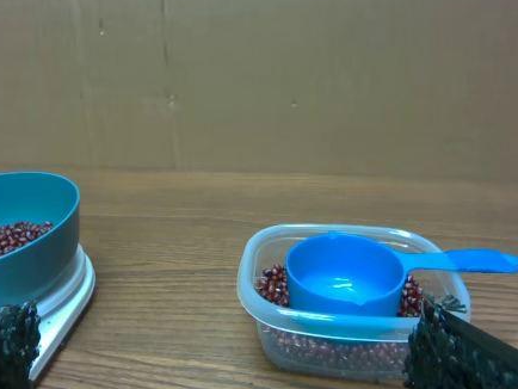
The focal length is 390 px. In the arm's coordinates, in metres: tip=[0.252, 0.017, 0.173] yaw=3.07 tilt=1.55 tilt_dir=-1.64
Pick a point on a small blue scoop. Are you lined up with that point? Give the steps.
Small blue scoop: pixel (347, 272)
Going straight down, the gripper lands: below the image
Offset right in the image ≈ 0.095 m
Offset up in the image ≈ 0.188 m
Image right, in the arm's axes = (cos(yaw), sin(yaw)) = (cos(3.07), sin(3.07)) = (-0.997, 0.072)
Image up, in the arm's axes = (-sin(yaw), cos(yaw)) = (-0.072, -0.997)
Move = offset right * image right + offset up * image up = 0.095 * (-0.997, 0.072) + 0.188 * (-0.072, -0.997) = (-0.108, -0.181) m
Goal = tip + move = (0.252, 0.017) + (-0.108, -0.181) = (0.144, -0.164) m
Length of the move = sqrt((-0.108)^2 + (-0.181)^2) = 0.211 m
Lined up (within 0.02 m)? 0.211 >= 0.02, so no
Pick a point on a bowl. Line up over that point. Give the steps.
Bowl: pixel (0, 198)
Going straight down, the gripper lands: below the image
Offset right in the image ≈ -0.238 m
Offset up in the image ≈ 0.274 m
Image right, in the arm's axes = (cos(yaw), sin(yaw)) = (cos(3.07), sin(3.07)) = (-0.997, 0.072)
Image up, in the arm's axes = (-sin(yaw), cos(yaw)) = (-0.072, -0.997)
Move = offset right * image right + offset up * image up = -0.238 * (-0.997, 0.072) + 0.274 * (-0.072, -0.997) = (0.218, -0.290) m
Goal = tip + move = (0.252, 0.017) + (0.218, -0.290) = (0.470, -0.273) m
Length of the move = sqrt(0.218^2 + (-0.290)^2) = 0.363 m
Lined up before the move (within 0.02 m)? 0.363 >= 0.02, so no
